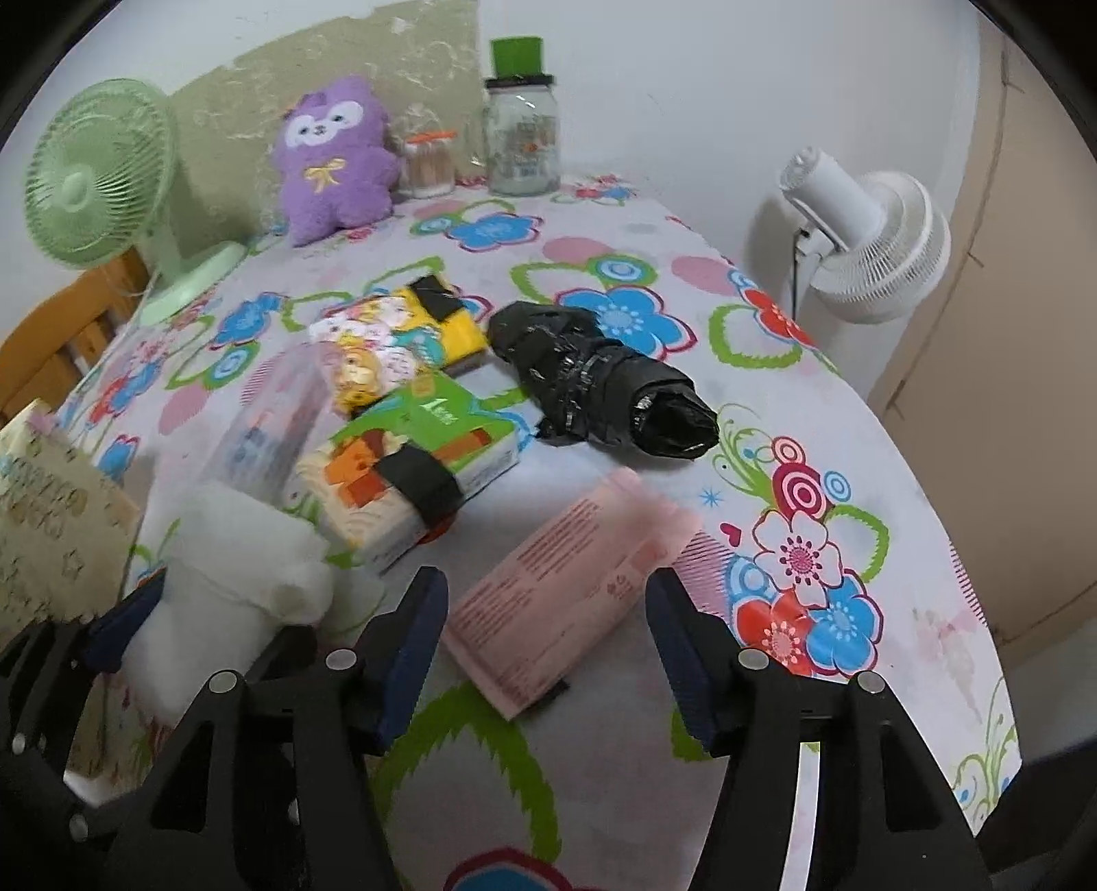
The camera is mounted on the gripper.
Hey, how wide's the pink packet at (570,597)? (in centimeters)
roughly 4.1 cm
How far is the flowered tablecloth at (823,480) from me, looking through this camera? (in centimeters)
Approximately 15.7 cm.
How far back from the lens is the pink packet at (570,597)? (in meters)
That's 0.129 m.
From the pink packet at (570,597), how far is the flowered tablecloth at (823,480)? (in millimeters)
I'd say 123 mm.
